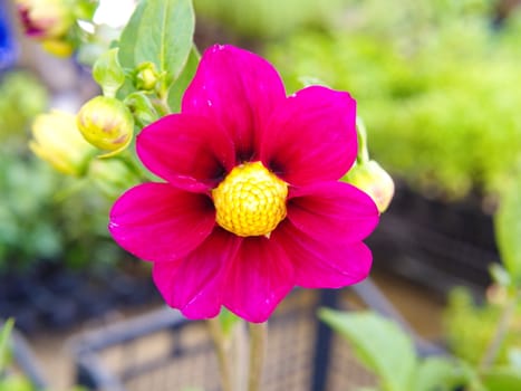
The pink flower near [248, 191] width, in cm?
7.2 centimetres
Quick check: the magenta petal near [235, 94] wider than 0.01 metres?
Yep
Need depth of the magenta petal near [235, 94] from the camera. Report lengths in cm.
32.3 centimetres
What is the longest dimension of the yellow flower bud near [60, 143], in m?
0.027 metres
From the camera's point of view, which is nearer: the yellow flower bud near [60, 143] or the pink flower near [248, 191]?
The pink flower
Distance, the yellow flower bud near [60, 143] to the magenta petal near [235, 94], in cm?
11.0 centimetres
